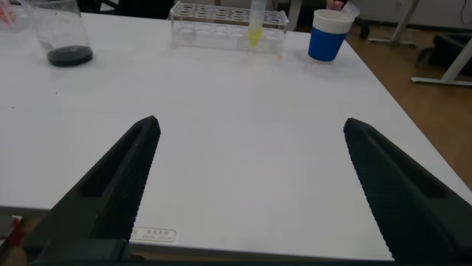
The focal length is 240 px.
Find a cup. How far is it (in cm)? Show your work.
Location: (332, 21)
Edge pixels: (311, 33), (344, 38)
Apparent size = sqrt((344 - 311)^2 + (38 - 33)^2) = 33 px
Real size: about 6.4 cm
Distance from the camera = focal length * real size / apparent size = 240 * 6.4 / 33 = 46.5 cm
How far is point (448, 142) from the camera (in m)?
1.50
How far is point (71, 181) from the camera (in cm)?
25.2
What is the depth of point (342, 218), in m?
0.24
